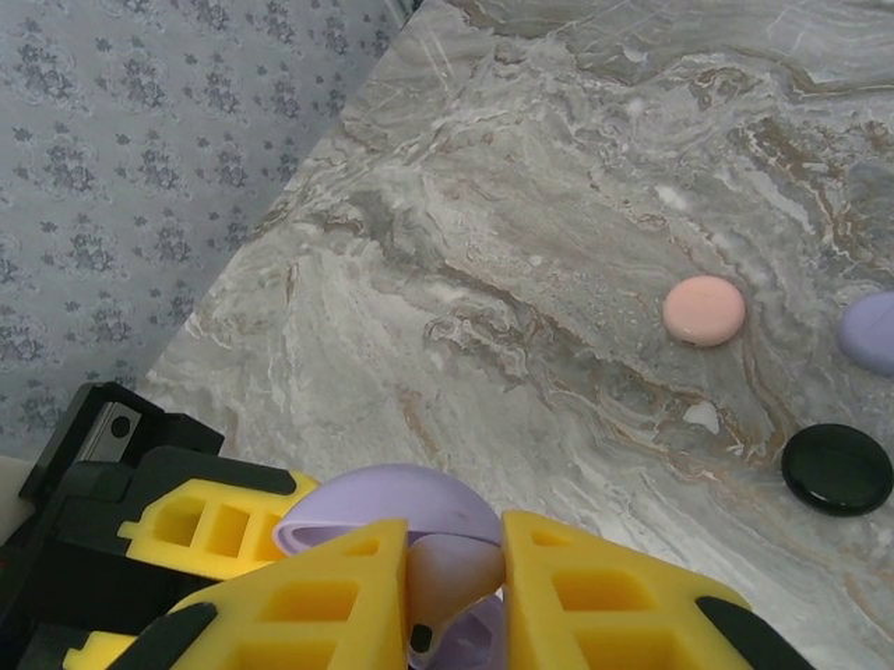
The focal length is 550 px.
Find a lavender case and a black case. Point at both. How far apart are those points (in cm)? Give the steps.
Lavender case: pixel (873, 332), depth ≈ 30.6 cm
Black case: pixel (834, 468), depth ≈ 28.4 cm
Gap across the image ≈ 8.1 cm
Depth gap = 30.6 − 28.4 = 2.2 cm
Straight-line distance = √(gap across the image² + depth gap²) = √(8.1² + 2.2²) = 8.4 cm
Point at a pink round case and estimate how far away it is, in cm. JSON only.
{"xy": [703, 310], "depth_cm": 35.3}
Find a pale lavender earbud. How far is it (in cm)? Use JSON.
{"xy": [454, 575], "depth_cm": 8.9}
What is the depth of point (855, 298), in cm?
33.5
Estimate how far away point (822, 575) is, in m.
0.28
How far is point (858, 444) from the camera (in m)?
0.28
